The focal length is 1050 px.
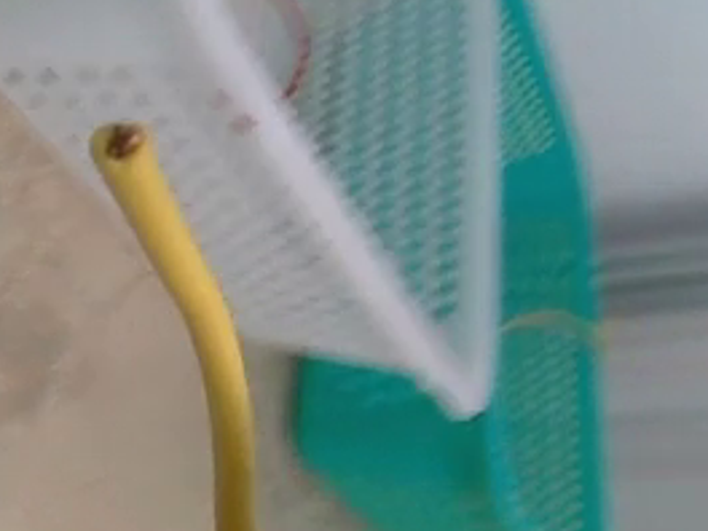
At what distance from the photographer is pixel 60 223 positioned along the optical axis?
340 millimetres

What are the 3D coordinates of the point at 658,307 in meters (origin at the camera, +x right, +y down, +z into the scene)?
(0.263, 0.035, 0.952)

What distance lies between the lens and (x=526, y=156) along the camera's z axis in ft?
2.489

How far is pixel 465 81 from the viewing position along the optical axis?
19.54 inches

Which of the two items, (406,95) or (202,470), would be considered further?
(406,95)

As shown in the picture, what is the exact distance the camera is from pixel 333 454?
1.570 feet

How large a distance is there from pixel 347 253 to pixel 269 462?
0.644 feet

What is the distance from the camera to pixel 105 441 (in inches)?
13.82

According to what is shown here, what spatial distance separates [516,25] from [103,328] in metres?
0.395

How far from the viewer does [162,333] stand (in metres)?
0.394

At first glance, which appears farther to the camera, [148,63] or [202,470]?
[202,470]

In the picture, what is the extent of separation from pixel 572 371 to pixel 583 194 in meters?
0.142

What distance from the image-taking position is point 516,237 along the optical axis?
75.8cm

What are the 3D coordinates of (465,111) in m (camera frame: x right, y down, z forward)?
(0.050, -0.071, 0.488)

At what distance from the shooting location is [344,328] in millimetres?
374

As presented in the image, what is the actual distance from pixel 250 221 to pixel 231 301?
79mm
